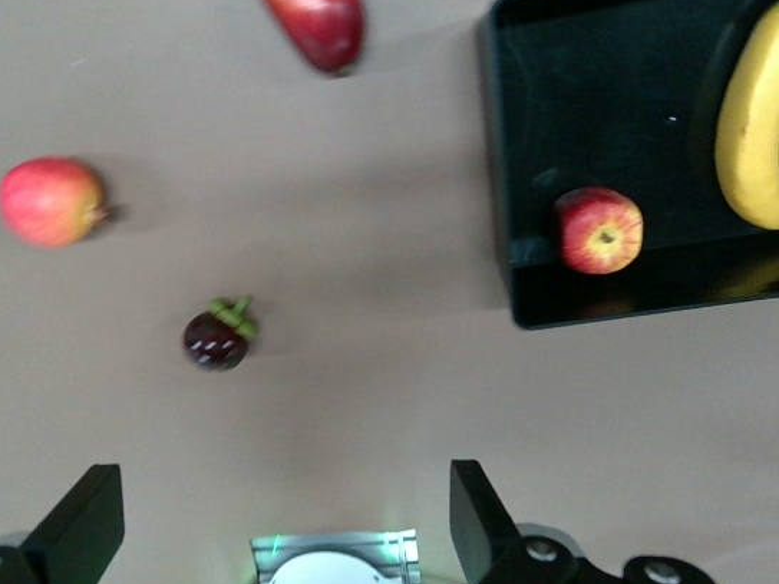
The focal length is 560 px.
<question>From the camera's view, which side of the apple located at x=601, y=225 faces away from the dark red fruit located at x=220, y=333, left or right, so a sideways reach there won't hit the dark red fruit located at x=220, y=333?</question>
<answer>Right</answer>
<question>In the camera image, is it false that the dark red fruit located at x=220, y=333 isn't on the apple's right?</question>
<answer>No</answer>
